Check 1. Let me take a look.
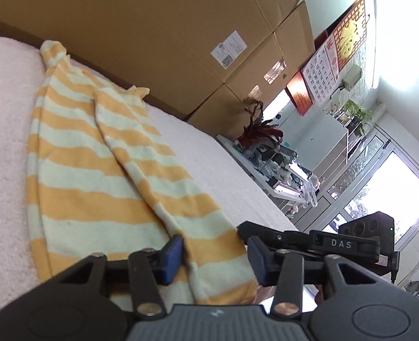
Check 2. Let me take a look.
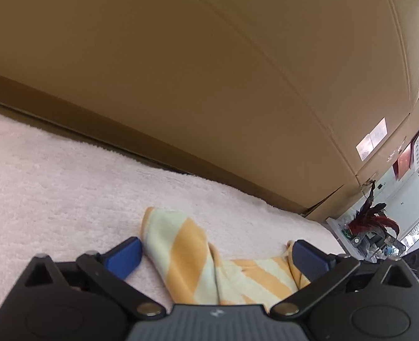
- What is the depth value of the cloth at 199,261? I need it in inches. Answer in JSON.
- {"estimate_in": 5.4}
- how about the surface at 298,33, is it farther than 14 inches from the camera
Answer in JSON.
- {"estimate": false}
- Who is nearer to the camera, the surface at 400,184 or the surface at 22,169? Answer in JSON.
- {"estimate": "surface at 22,169"}
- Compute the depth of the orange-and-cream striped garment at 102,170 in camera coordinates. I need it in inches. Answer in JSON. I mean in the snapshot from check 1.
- {"estimate_in": 6.9}
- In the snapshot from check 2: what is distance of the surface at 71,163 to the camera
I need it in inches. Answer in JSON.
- {"estimate_in": 6.2}
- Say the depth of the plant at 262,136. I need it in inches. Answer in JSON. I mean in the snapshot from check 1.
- {"estimate_in": 30.0}
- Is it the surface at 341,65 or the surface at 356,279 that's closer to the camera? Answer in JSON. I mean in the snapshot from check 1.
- {"estimate": "surface at 356,279"}
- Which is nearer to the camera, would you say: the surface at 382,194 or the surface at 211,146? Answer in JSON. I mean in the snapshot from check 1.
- {"estimate": "surface at 211,146"}
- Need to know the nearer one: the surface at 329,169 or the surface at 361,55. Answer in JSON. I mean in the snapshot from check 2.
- {"estimate": "surface at 361,55"}
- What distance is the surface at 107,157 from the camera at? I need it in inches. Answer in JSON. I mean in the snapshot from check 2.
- {"estimate_in": 7.5}
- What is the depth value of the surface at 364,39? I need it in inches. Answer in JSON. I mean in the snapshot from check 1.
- {"estimate_in": 37.2}
